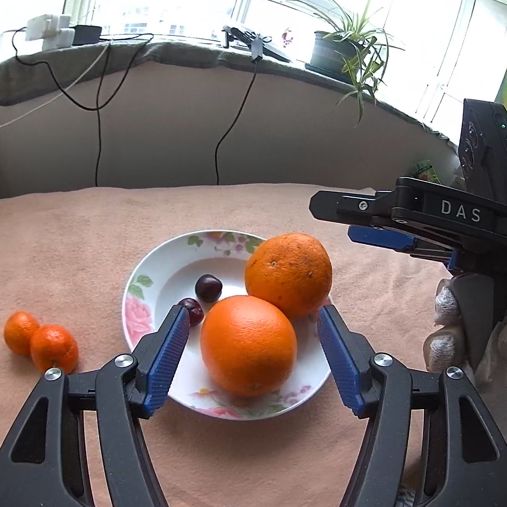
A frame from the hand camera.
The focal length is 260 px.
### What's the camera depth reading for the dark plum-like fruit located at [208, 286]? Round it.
22 centimetres

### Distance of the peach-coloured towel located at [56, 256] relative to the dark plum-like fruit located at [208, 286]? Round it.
17 centimetres

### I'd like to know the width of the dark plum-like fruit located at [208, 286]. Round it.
2 centimetres

